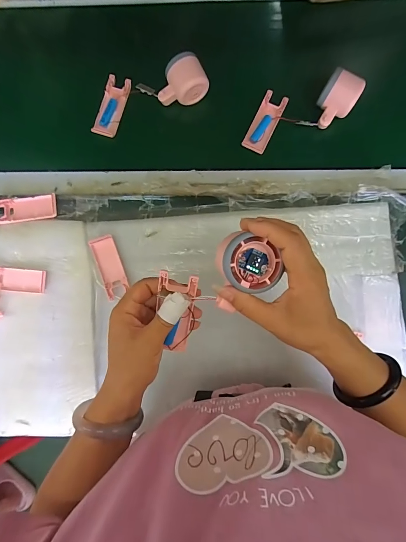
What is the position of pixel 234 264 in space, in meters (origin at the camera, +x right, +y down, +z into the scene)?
(0.030, -0.006, 0.281)

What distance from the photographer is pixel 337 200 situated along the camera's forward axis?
0.495 meters

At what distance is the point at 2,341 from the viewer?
50.5cm

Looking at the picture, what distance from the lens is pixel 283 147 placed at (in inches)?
21.24

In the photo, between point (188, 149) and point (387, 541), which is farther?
point (188, 149)

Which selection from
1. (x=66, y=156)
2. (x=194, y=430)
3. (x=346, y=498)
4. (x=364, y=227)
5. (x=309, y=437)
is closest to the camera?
(x=346, y=498)

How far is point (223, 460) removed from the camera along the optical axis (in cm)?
24.9

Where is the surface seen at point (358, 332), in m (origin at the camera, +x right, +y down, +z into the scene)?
(0.251, 0.099, 0.489)

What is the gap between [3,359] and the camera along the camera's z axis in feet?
1.656

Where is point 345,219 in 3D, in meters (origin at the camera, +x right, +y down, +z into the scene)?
(0.231, -0.084, 0.491)

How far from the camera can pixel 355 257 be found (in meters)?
0.486

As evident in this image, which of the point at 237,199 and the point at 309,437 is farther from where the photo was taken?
the point at 237,199

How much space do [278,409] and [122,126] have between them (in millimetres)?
498

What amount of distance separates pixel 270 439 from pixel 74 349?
1.222 feet

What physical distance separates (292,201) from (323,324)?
0.284 meters

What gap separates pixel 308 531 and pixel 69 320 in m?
0.437

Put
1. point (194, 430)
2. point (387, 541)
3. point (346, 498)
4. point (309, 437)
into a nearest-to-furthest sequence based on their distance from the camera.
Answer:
point (387, 541) → point (346, 498) → point (309, 437) → point (194, 430)

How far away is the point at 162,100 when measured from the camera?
508 mm

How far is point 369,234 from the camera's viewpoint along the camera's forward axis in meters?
0.485

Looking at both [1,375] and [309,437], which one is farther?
[1,375]

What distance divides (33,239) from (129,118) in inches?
10.41

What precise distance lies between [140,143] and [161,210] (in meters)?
0.135

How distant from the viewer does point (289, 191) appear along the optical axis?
0.505 metres
